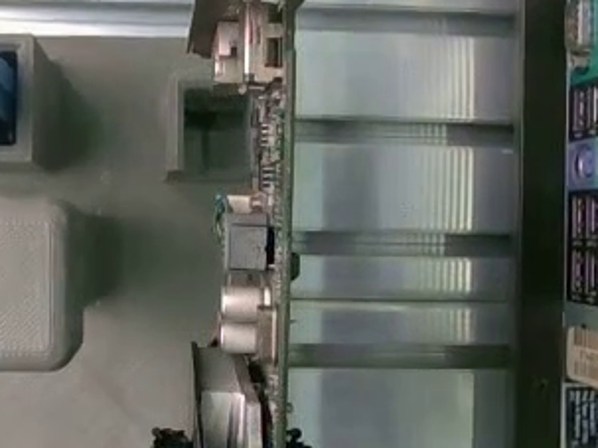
Question: Compare the depth of pixel x=2, y=249 and pixel x=407, y=62. Which is farther?
Answer: Pixel x=407, y=62 is further away.

Question: the depth at pixel x=68, y=168? A rough figure will do.
Answer: I'd estimate 0.26 m.

Question: Estimate the distance from the camera to pixel x=480, y=93. A rough figure will do.
Answer: Roughly 0.29 m.

Question: Pixel x=435, y=50 closer than 0.71 m to the lens? Yes or no?
Answer: yes

Question: Depth reading at pixel x=492, y=241? A rough figure will do.
Answer: 0.29 m or so.

